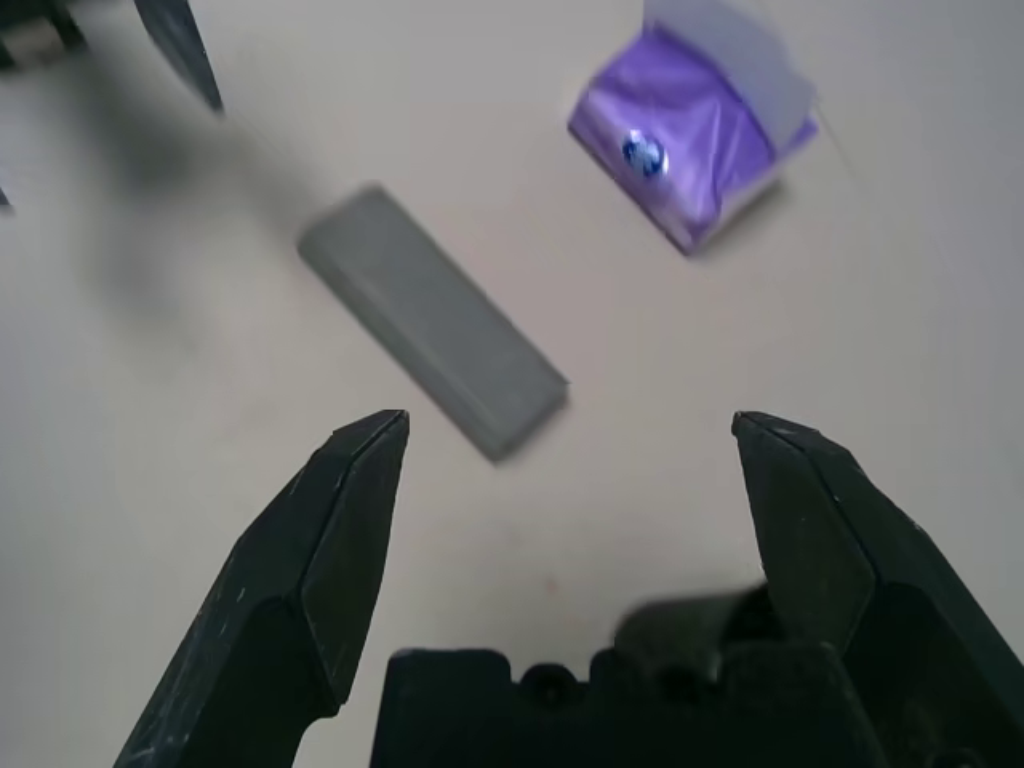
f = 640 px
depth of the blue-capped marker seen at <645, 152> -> 37.2 cm
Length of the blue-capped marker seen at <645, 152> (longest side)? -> 3.2 cm
